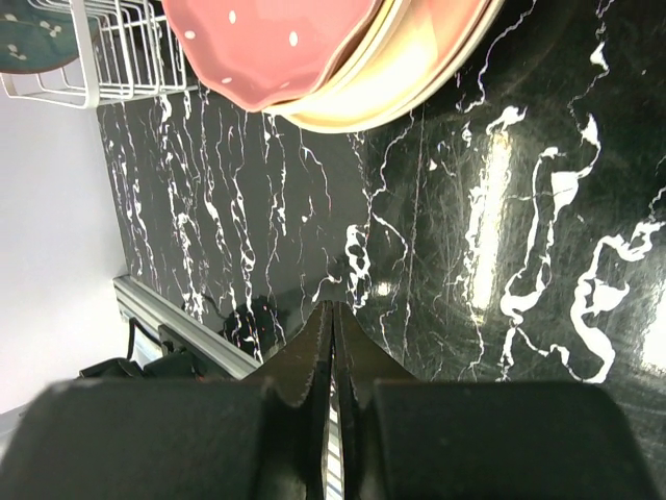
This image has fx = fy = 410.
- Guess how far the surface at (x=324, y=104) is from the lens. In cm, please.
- About 23.7 centimetres.
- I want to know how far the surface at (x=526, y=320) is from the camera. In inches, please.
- 9.7 inches or so.
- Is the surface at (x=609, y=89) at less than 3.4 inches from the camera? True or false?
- false
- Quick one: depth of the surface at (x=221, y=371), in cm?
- The surface at (x=221, y=371) sits about 55.1 centimetres away.
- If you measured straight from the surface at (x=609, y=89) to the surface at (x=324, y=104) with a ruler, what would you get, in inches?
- Around 5.7 inches.
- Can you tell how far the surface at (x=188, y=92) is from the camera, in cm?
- It's about 43.7 centimetres away.
